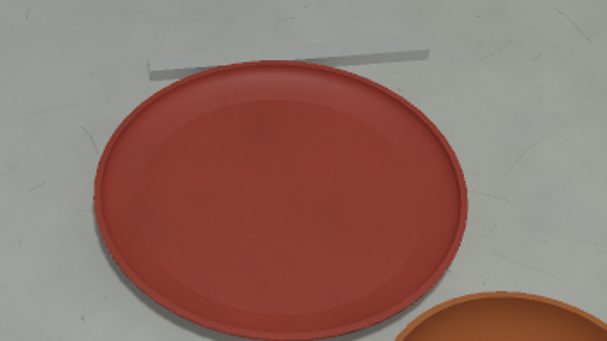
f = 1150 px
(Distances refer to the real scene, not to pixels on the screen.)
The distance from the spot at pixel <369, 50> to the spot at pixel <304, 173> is 9.7cm.
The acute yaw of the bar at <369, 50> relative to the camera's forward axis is 77 deg.
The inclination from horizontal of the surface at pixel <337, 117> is 1 deg.
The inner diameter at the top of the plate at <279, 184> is 17.5cm.
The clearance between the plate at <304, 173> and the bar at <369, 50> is 0.6cm.
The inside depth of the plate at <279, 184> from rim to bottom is 1.0cm.
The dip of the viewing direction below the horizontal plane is 47 deg.
